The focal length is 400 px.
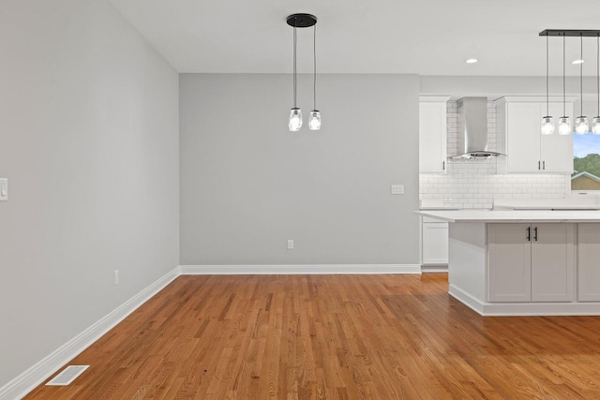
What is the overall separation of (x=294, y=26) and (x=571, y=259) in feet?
11.2

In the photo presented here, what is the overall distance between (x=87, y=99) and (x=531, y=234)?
12.9 ft

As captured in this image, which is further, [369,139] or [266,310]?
[369,139]

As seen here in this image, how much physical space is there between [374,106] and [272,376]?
4213 mm

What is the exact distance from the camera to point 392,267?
5703 mm

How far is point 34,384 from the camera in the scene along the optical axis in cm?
236

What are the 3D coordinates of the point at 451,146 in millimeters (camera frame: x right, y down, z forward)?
(2374, -838, 6336)

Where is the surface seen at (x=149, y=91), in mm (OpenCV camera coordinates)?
(-1674, -1210, 4496)

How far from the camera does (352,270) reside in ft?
18.7

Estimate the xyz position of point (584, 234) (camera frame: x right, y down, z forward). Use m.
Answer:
(2.63, 0.32, 3.73)

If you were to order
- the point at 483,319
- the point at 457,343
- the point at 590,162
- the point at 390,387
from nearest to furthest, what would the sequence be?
the point at 390,387
the point at 457,343
the point at 483,319
the point at 590,162

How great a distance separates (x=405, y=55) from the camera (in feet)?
16.3

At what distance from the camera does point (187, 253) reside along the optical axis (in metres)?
5.67

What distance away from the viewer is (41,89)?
2510mm

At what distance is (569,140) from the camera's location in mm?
6062

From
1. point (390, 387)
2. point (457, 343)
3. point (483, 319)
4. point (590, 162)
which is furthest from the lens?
point (590, 162)

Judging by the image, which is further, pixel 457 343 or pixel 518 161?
pixel 518 161

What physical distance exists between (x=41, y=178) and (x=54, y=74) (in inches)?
27.8

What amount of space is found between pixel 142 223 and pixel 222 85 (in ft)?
7.86

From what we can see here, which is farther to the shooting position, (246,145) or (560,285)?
(246,145)

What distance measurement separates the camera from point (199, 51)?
480cm

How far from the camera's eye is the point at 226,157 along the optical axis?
18.6ft

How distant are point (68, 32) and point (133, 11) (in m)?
1.03
